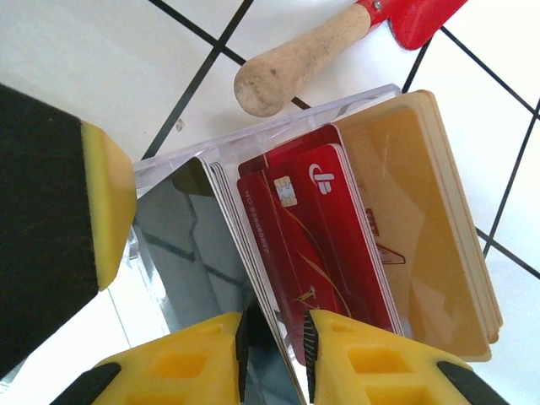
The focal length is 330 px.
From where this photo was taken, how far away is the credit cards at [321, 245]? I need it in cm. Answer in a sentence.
Relative to the camera, the credit cards at [321, 245] sits at a depth of 11.3 cm.
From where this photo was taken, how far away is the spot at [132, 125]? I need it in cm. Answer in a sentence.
Relative to the camera, the spot at [132, 125] sits at a depth of 14.6 cm.
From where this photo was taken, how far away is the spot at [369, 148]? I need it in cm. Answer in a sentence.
Relative to the camera, the spot at [369, 148] sits at a depth of 11.1 cm.
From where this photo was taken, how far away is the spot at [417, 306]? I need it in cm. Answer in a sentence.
Relative to the camera, the spot at [417, 306] sits at a depth of 11.6 cm.
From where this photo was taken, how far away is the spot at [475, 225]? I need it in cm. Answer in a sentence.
Relative to the camera, the spot at [475, 225] sits at a depth of 20.9 cm.
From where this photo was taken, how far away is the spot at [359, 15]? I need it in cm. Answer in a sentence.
Relative to the camera, the spot at [359, 15] sits at a depth of 16.1 cm.
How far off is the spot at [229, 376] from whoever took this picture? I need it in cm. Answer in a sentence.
The spot at [229, 376] appears at a camera distance of 6.7 cm.
